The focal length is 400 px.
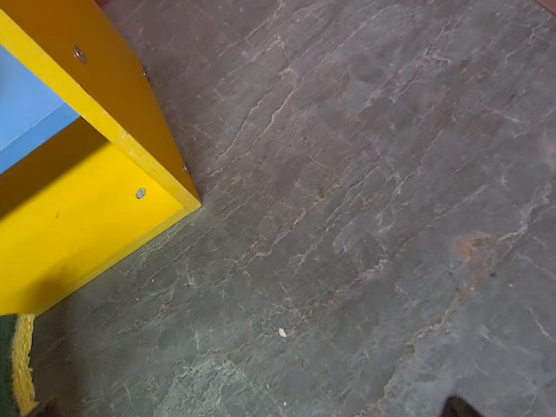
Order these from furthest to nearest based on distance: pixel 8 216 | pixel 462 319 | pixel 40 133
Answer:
pixel 8 216
pixel 462 319
pixel 40 133

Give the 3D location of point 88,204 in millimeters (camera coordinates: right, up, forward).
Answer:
(-171, 3, 346)

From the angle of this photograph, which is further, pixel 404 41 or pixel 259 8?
pixel 259 8

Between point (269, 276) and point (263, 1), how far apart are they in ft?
0.860

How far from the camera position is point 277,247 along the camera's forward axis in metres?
0.296

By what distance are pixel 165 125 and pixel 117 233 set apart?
0.102 meters

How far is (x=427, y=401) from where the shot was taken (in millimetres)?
236

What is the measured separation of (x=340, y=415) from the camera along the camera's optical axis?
24.5cm

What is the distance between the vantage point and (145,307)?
0.307m

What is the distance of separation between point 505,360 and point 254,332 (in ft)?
0.484

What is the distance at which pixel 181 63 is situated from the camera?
1.308 feet

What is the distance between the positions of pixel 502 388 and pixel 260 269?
15.6cm

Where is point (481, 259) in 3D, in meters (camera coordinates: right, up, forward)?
(0.122, -0.029, 0.256)

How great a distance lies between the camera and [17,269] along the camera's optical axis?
0.343 meters

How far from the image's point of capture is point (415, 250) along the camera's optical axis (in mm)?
269

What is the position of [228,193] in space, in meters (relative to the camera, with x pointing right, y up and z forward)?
(-0.042, 0.012, 0.325)

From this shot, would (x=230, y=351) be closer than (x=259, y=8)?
Yes

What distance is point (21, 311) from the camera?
1.066ft

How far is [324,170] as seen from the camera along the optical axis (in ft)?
1.012

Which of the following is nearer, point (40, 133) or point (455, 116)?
point (40, 133)

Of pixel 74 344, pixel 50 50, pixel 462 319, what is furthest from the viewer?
pixel 74 344

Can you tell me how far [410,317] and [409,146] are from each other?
11.3 centimetres

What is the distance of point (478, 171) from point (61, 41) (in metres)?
0.265
